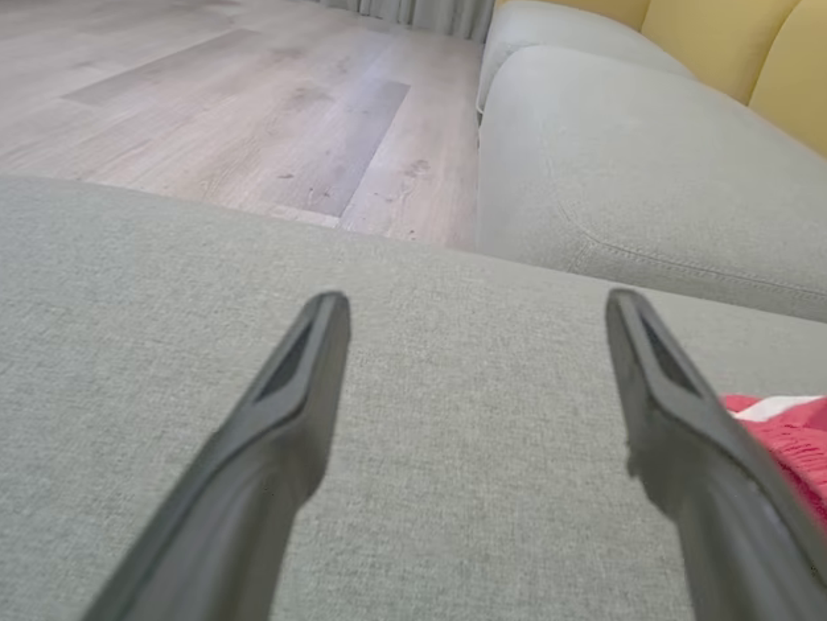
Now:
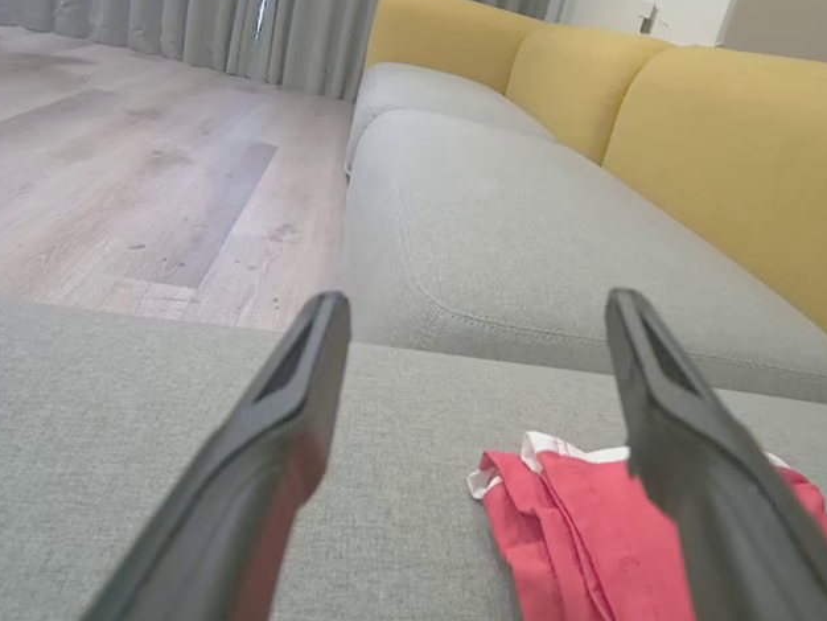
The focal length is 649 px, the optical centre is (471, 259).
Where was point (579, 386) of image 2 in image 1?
[744, 321]
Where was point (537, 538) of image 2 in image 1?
hidden
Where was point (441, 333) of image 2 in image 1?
[591, 263]
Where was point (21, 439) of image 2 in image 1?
[243, 317]
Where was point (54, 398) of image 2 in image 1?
[265, 286]
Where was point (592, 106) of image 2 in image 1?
[739, 43]
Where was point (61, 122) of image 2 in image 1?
[214, 59]
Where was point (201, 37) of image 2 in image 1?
out of view
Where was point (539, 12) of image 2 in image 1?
out of view
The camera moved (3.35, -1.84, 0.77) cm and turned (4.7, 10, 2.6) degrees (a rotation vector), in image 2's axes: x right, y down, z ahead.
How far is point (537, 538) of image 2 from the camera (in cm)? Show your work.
In image 1: hidden, so can't triangulate
Depth by eye ≈ 24.4 cm
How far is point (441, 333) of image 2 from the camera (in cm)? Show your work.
In image 1: (591, 263)
Lens distortion: small
With the camera's turn undone = (591, 263) rotated by (-4.7, -10, -2.6) degrees = (478, 313)
Disparity in x = 478 − 441 = 37 px
Pixels from centre = 478 − 471 = 7 px
Depth = (focal length × move right − pixels from centre × move ahead) / disparity = (649 × 3.35 − 7 × 0.77) / 37 = (2174.15 − 5.39) / 37 = 2168.76 / 37 = 58.6 cm
